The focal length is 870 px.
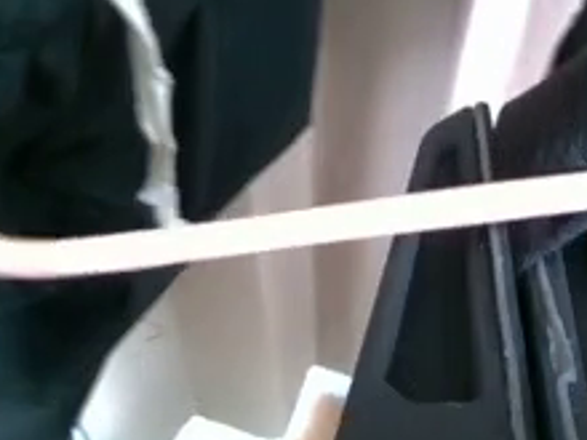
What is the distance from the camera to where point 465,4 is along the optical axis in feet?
2.228

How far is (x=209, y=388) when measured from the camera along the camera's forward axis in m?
1.165

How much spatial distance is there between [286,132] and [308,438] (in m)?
0.781

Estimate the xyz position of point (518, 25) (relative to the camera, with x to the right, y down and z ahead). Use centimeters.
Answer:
(19.8, -17.2, 73.6)

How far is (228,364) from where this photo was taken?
1.114m

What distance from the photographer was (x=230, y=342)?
3.526 ft

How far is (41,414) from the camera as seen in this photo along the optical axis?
0.392m

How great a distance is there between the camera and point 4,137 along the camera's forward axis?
0.991 feet

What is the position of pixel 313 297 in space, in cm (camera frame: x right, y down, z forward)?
(2.7, 9.1, 104.5)

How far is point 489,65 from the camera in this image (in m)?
0.754

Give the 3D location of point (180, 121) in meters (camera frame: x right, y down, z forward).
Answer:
(-0.054, -0.050, 0.443)

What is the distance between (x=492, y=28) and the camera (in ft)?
2.341

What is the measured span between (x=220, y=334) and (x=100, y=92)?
29.30 inches

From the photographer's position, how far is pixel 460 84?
750 mm
